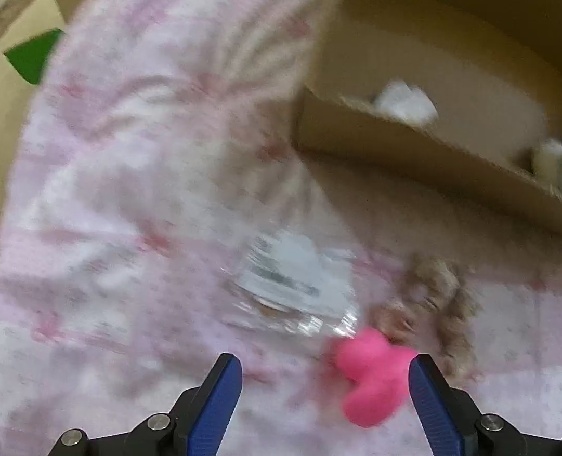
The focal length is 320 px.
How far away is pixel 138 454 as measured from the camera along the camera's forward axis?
5.7cm

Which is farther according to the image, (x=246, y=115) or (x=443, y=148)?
(x=246, y=115)

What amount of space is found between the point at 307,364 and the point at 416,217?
0.11m

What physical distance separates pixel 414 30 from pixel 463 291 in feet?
0.66

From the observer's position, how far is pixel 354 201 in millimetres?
188

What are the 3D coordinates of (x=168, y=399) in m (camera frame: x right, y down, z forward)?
(-0.062, 0.086, 0.143)

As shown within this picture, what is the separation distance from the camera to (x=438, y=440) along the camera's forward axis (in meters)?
0.07

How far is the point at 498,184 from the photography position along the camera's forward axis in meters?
0.13

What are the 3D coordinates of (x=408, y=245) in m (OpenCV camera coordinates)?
(0.076, 0.010, 0.180)

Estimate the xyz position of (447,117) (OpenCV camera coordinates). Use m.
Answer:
(0.118, -0.086, 0.203)

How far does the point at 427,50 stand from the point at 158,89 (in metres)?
0.20

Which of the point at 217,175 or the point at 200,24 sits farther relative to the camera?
the point at 200,24

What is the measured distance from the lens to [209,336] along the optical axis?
15.3 cm

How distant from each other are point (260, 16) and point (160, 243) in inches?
8.21

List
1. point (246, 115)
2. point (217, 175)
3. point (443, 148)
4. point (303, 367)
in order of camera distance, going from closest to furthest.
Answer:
point (443, 148) < point (303, 367) < point (217, 175) < point (246, 115)

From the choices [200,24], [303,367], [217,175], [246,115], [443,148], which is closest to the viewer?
[443,148]

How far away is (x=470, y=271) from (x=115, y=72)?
11.85 inches

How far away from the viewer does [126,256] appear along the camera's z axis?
0.17 metres

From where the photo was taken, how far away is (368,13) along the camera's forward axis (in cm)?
20.5

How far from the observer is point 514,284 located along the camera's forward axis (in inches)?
6.93

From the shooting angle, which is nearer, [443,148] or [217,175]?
[443,148]

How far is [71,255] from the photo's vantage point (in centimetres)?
16.1

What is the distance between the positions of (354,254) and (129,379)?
0.14m
